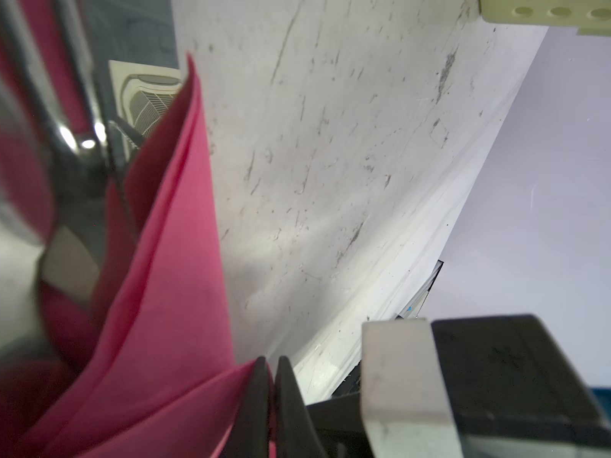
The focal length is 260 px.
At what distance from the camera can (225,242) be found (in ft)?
0.277

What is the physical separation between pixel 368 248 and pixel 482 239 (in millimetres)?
474

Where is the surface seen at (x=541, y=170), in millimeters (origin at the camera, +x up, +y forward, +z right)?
(92, 474, 384)

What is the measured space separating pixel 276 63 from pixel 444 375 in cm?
8.8

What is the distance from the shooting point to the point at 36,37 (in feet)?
0.114

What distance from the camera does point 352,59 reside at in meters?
0.096

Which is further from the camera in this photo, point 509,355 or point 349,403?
point 349,403

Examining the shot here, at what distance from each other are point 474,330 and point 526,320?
1.2 centimetres

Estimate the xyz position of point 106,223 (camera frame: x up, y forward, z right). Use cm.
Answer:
(0.1, 5.1, -4.3)

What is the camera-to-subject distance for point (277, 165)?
0.089 m

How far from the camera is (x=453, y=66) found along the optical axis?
0.577 ft

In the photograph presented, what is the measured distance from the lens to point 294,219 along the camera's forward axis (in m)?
0.110

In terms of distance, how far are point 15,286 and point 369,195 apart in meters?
0.152

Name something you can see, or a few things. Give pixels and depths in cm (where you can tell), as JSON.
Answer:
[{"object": "pink folds", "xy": [169, 245]}, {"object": "utensils", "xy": [78, 134], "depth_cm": 4.3}]

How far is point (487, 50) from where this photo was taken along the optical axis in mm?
216

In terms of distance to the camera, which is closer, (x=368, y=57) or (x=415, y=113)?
(x=368, y=57)

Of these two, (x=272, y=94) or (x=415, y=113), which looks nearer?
(x=272, y=94)

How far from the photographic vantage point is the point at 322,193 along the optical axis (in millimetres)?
118
